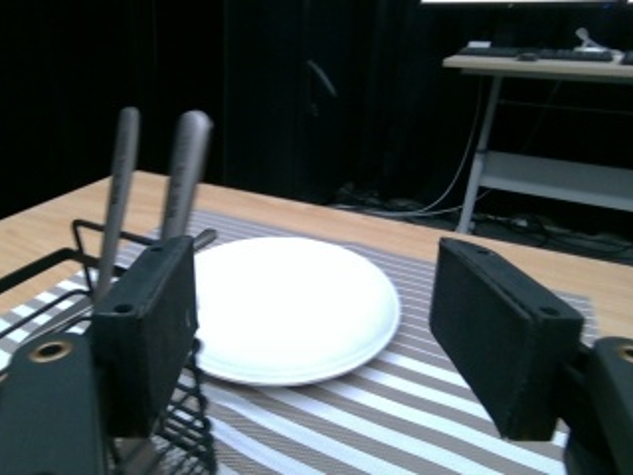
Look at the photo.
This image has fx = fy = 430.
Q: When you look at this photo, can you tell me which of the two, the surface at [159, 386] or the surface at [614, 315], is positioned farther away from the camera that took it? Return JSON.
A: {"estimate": "surface at [614, 315]"}
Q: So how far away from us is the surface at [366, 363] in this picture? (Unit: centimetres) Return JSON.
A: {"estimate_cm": 31.9}
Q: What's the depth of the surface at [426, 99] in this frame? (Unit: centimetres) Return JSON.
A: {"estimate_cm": 193.0}
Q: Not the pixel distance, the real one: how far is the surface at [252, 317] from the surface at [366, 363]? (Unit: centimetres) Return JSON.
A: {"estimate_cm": 9.9}
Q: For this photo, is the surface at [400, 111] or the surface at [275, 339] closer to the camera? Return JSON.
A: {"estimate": "surface at [275, 339]"}
